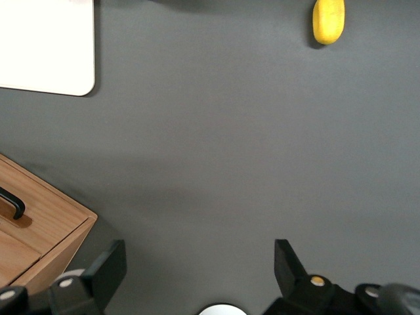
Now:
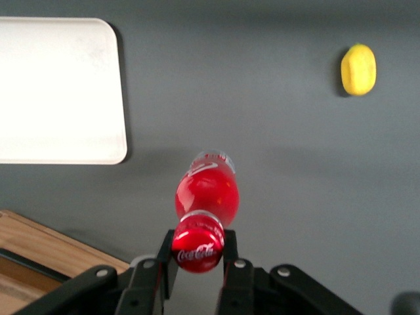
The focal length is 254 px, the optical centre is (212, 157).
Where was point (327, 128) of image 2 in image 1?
[297, 79]
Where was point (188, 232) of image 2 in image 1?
moved
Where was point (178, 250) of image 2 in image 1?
on the gripper
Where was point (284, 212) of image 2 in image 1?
[248, 168]
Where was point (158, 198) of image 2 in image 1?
[121, 138]
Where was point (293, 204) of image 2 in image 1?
[258, 159]
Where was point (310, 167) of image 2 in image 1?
[277, 120]
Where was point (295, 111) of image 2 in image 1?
[265, 58]
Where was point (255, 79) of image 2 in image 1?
[226, 20]
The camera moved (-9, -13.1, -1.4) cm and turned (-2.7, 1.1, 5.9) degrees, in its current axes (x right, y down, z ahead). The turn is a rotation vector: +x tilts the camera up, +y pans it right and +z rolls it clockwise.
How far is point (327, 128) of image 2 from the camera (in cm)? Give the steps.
Match in image 1: (297, 79)
Lens distortion: small
With the camera's turn undone = (297, 79) rotated by (2.7, -1.1, -5.9) degrees = (284, 58)
Parallax in y = 58 - 128 = -70 px
Pixels from centre = 58 - 157 = -99 px
Depth = (focal length * move down - pixels from centre * move ahead) / parallax = (254 * (-13.1) - (-99) * (-1.4)) / (-70) = (-3327.4 - 138.6) / (-70) = -3466 / (-70) = 49.5 cm
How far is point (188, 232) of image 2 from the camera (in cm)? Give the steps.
Match in image 1: it moved, so can't triangulate
Estimated depth ~ 12.6 cm
